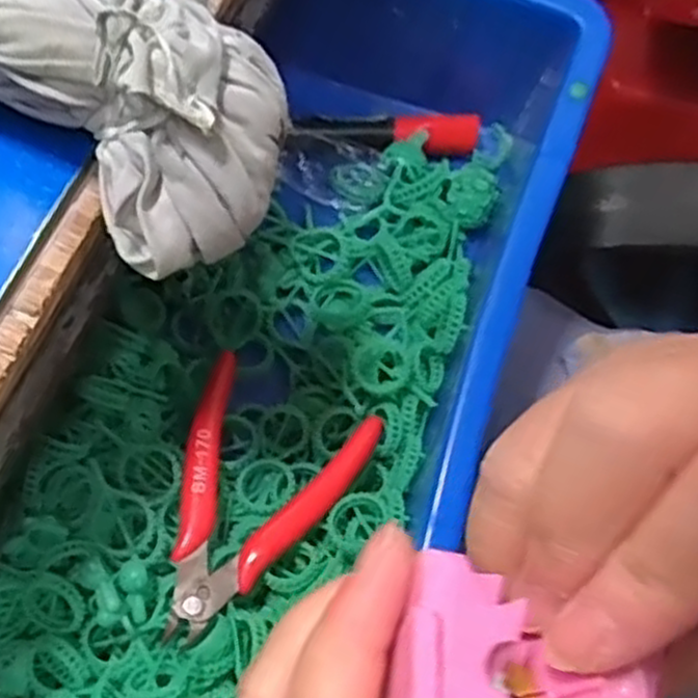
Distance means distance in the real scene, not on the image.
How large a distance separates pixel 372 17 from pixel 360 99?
0.04m

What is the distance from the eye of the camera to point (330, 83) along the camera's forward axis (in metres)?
0.41

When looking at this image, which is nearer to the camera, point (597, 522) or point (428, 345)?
point (597, 522)

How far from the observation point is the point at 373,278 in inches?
14.73

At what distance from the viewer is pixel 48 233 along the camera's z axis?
208 mm

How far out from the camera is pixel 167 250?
207mm

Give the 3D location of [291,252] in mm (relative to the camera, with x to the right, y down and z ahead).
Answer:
(-27, -40, 359)

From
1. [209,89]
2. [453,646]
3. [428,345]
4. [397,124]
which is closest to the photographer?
[453,646]

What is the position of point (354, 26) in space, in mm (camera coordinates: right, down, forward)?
(-1, -138, 384)

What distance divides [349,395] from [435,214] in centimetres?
9.1

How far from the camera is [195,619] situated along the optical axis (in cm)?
27.7

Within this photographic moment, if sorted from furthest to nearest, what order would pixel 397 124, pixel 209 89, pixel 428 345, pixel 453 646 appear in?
pixel 397 124, pixel 428 345, pixel 209 89, pixel 453 646

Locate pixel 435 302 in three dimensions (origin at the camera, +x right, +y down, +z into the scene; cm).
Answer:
(3.4, -1.7, 34.6)

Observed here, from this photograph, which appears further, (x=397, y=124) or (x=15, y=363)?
(x=397, y=124)

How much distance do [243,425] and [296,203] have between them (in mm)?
109

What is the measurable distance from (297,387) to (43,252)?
15.9 cm

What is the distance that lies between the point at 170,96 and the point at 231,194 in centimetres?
2.7

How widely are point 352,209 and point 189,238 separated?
0.18 meters

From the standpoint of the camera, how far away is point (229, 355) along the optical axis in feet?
1.10

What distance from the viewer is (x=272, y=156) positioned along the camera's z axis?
21.3 cm

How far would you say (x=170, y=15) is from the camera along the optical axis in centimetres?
19.1

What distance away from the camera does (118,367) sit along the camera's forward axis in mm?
317

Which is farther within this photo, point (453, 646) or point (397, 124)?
point (397, 124)
